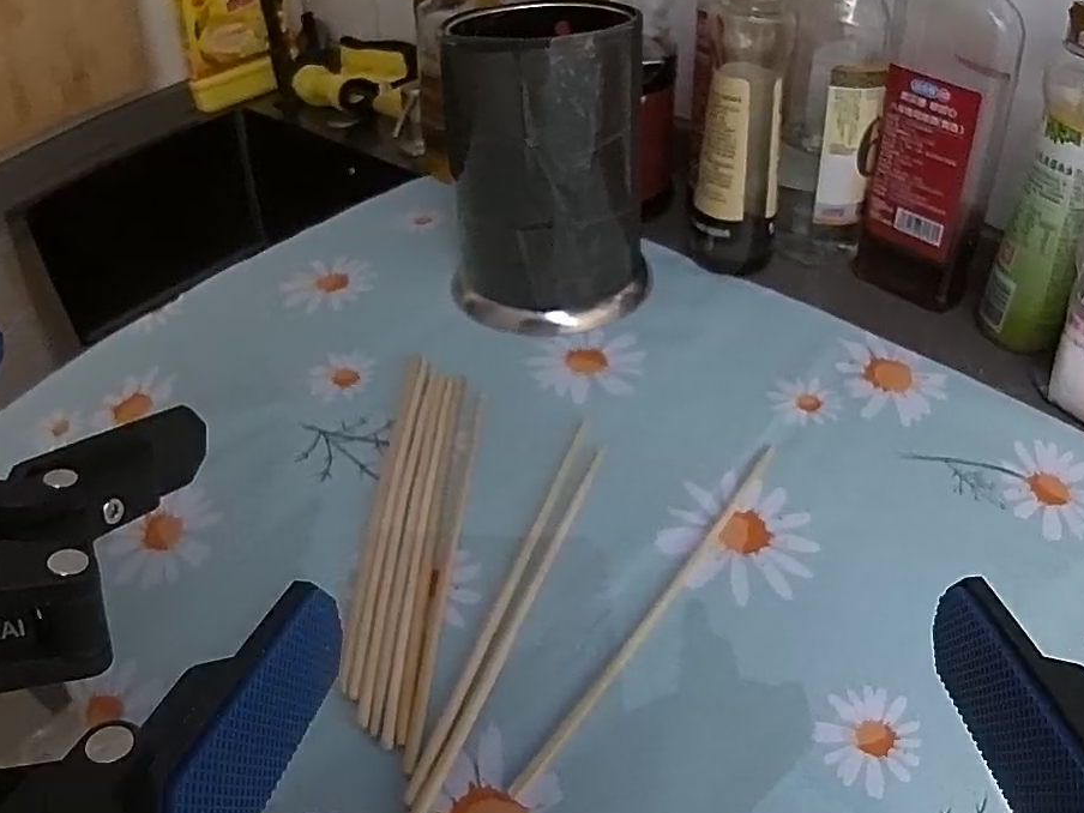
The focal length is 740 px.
The dark cylindrical holder — how wide is it in reality? Answer in mm. -> 95 millimetres
